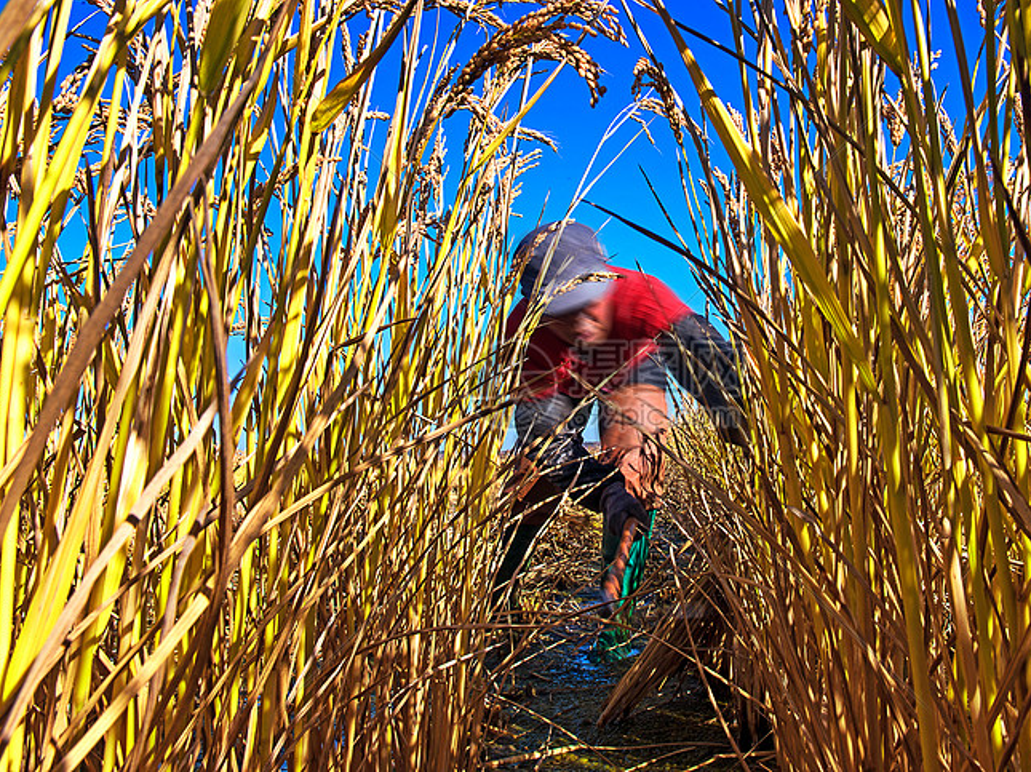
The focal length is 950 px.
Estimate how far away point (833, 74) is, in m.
0.931
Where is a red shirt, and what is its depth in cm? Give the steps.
Position in the image: (608, 357)
Endpoints: (523, 382), (678, 298)
Apparent size = sqrt((678 - 523)**2 + (382 - 298)**2) = 176 px
Real size ~ 44.9 cm
Distance = focal length * real size / apparent size = 950 * 44.9 / 176 = 242.4 cm
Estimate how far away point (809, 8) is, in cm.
95.4
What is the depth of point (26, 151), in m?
0.716
